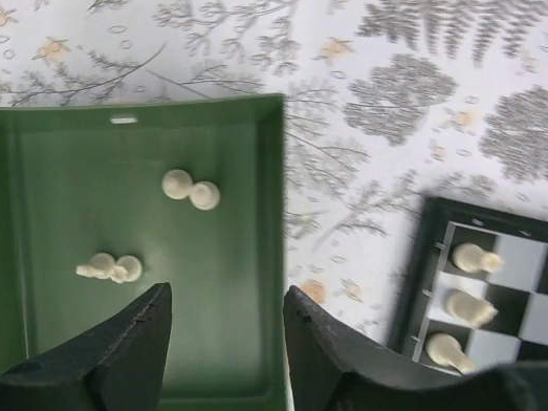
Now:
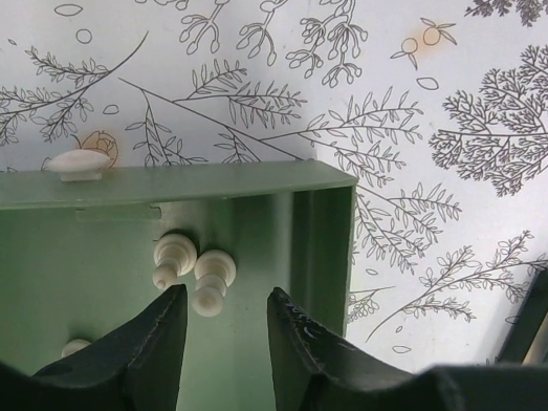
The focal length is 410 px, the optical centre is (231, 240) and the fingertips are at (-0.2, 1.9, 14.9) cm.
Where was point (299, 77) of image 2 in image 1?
[259, 70]
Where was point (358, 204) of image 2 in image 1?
[301, 152]
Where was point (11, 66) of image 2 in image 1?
[77, 62]
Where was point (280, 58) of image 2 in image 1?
[247, 59]
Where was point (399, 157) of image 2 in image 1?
[325, 120]
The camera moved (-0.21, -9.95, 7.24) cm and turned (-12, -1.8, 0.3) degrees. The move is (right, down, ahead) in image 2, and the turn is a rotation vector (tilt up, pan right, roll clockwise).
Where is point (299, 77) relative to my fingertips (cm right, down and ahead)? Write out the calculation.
Match in image 1: (259, 70)
Lens distortion: small
With the camera's turn undone = (259, 70) rotated by (12, 1.8, -0.3) degrees = (275, -43)
Parallax in y = -43 − 77 = -120 px
Pixels from centre = -43 − 240 = -283 px
Depth = (focal length × move down − pixels from centre × move ahead) / parallax = (410 × (-9.95) − (-283) × 7.24) / (-120) = (-4079.5 − (-2048.92)) / (-120) = -2030.58 / (-120) = 16.9 cm
Right of the camera = (x − centre x) × depth / focal length = (299 − 231) × 16.9 / 410 = 2.8 cm
Down from the camera = (y − centre y) × depth / focal length = (77 − 240) × 16.9 / 410 = -6.7 cm
From the fingertips = (right, down, depth) − fingertips = (2.8, -6.7, 16.9) − (-0.2, 1.9, 14.9) = (3.0, -8.6, 2.0) cm
Would closing now pinch that exact spot? no
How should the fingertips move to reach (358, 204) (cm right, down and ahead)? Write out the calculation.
Match in image 1: (301, 152)
Lens distortion: small
With the camera's turn undone = (301, 152) rotated by (12, 1.8, -0.3) degrees = (319, 55)
Parallax in y = 55 − 204 = -149 px
Pixels from centre = 55 − 240 = -185 px
Depth = (focal length × move down − pixels from centre × move ahead) / parallax = (410 × (-9.95) − (-185) × 7.24) / (-149) = (-4079.5 − (-1339.4)) / (-149) = -2740.1 / (-149) = 18.4 cm
Right of the camera = (x − centre x) × depth / focal length = (358 − 231) × 18.4 / 410 = 5.7 cm
Down from the camera = (y − centre y) × depth / focal length = (204 − 240) × 18.4 / 410 = -1.6 cm
From the fingertips = (right, down, depth) − fingertips = (5.7, -1.6, 18.4) − (-0.2, 1.9, 14.9) = (5.9, -3.5, 3.5) cm
Would closing now pinch that exact spot? no
